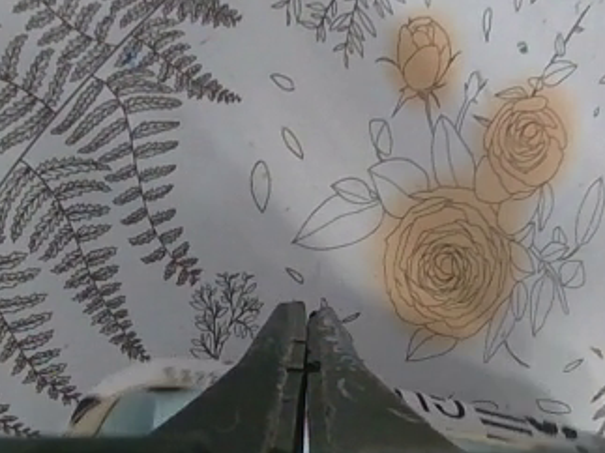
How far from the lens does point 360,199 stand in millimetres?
190

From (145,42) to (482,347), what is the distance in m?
0.122

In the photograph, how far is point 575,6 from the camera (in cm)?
20.6

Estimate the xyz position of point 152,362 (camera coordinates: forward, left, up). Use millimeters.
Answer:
(177, 36, -33)

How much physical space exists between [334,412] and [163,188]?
0.323 feet

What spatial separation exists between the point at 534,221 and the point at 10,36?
0.145 metres

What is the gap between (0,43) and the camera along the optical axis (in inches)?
6.33

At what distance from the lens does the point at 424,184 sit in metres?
0.196

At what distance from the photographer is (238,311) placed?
0.183 metres

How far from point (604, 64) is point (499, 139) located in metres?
0.042

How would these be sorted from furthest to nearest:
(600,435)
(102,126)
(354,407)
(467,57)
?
(600,435), (467,57), (102,126), (354,407)

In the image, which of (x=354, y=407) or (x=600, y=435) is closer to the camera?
(x=354, y=407)

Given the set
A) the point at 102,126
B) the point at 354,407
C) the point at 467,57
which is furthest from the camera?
the point at 467,57

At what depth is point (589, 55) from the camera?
0.686 ft

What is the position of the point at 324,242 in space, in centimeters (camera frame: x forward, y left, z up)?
(18.8, -0.6, -0.4)

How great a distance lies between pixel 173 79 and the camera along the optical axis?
0.568ft

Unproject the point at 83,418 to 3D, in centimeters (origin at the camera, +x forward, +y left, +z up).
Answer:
(17.2, 5.1, -4.5)

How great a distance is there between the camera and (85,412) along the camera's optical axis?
0.566 ft

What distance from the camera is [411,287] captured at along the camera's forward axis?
0.197m

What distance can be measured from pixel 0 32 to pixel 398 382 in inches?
5.16

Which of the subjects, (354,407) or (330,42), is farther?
(330,42)

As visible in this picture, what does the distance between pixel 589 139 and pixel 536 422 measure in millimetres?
84

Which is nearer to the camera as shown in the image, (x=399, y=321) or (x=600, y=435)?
(x=399, y=321)
